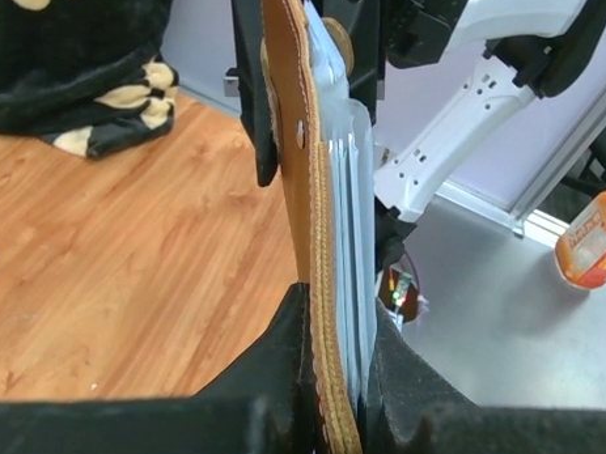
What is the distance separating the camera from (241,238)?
2.413 feet

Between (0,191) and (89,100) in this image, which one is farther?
(89,100)

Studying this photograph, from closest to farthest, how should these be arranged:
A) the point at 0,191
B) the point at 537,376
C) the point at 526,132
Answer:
1. the point at 0,191
2. the point at 537,376
3. the point at 526,132

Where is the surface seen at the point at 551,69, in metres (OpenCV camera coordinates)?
(0.243, -0.154, 0.534)

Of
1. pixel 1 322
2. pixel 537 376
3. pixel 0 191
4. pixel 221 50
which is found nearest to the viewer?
pixel 1 322

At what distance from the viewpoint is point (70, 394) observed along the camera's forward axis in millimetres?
541

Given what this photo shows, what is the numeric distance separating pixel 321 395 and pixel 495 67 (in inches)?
21.51

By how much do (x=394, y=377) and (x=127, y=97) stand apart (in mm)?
766

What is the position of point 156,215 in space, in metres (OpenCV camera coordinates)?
(-0.181, -0.015, 0.719)

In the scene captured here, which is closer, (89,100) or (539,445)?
(539,445)

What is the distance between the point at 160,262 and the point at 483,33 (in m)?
0.43

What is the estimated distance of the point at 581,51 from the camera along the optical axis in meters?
0.52

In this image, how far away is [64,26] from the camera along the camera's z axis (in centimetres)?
69.9

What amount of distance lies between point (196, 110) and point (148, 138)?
11.3 centimetres

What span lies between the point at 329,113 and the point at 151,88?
74.8 centimetres

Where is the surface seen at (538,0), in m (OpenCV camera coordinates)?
(0.195, -0.187, 0.451)

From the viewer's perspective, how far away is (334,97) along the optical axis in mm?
115

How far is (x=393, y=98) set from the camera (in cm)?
91.8

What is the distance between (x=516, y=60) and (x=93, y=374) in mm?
517

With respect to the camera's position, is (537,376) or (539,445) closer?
(539,445)

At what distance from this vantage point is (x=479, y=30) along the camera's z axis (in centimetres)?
43.1

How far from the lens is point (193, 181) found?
0.78 meters

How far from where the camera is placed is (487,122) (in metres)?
0.58
